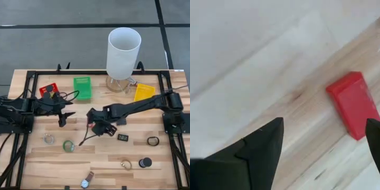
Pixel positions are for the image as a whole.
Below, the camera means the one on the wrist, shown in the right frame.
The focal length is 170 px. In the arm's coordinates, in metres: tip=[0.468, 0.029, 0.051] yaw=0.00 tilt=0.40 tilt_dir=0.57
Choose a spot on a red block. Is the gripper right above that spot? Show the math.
Red block: at (353, 104)
Where the gripper would land: (299, 106)
Gap right in the image ≈ 0.048 m
Gap up in the image ≈ 0.002 m
Image right, in the arm's axes = (cos(yaw), sin(yaw)) = (cos(0.00), sin(0.00)) = (1.000, 0.000)
Image up, in the arm's axes = (-sin(yaw), cos(yaw)) = (0.000, 1.000)
Move = gap right × image right + gap up × image up = 0.048 × (1.000, 0.000) + 0.002 × (0.000, 1.000) = (0.048, 0.002) m
Goal = tip + move = (0.468, 0.029) + (0.048, 0.002) = (0.516, 0.031) m
Length of the move = √(0.048² + 0.002²) = 0.048 m
Lined up (within 0.02 m)? 0.048 ≥ 0.02, so no
